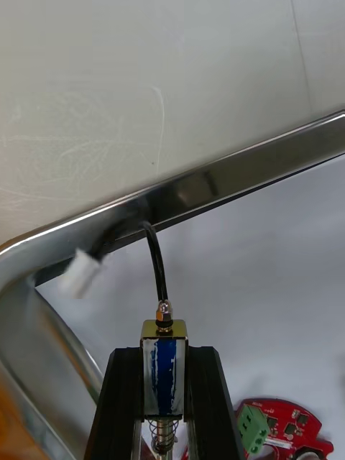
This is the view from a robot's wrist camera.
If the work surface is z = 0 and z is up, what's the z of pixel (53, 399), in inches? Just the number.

0.9

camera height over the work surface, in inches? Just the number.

4.6

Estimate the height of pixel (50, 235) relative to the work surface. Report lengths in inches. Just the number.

1.1

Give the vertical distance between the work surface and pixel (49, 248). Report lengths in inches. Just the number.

1.1

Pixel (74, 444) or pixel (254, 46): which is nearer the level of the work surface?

pixel (254, 46)

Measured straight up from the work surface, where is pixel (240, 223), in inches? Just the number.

0.0

